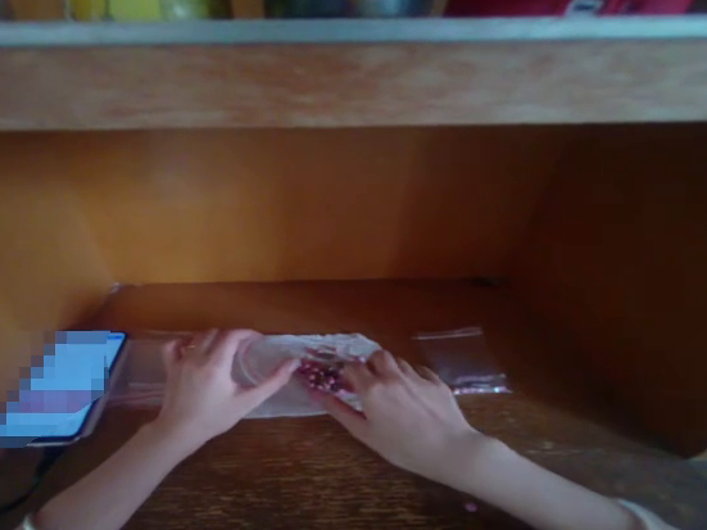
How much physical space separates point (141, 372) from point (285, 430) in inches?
6.57

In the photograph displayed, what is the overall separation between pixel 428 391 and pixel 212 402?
0.159 m

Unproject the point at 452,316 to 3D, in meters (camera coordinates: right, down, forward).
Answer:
(0.126, 0.090, 0.555)

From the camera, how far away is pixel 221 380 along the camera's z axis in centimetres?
28.7

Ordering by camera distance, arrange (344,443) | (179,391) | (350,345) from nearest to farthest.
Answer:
1. (179,391)
2. (344,443)
3. (350,345)

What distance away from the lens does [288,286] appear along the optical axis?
0.591 metres

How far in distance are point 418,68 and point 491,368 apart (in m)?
0.390

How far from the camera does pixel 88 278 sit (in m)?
0.454

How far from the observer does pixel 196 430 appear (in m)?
0.265

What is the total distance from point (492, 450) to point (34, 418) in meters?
0.348

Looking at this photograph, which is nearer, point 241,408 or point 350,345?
point 241,408

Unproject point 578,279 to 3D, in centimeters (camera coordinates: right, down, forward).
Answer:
(27.5, 3.0, 57.4)

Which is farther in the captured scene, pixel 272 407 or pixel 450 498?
pixel 272 407

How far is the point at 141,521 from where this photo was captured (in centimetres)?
23.8

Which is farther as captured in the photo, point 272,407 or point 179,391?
point 272,407

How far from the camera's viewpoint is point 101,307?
47.4cm

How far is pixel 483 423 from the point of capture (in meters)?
0.367

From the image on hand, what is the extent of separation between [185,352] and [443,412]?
0.211m

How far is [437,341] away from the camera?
1.502 ft

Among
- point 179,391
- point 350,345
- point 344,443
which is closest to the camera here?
point 179,391

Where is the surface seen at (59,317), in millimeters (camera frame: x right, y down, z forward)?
(-320, 72, 395)

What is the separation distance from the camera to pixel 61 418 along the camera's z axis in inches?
10.90

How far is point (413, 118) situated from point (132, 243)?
0.475 m
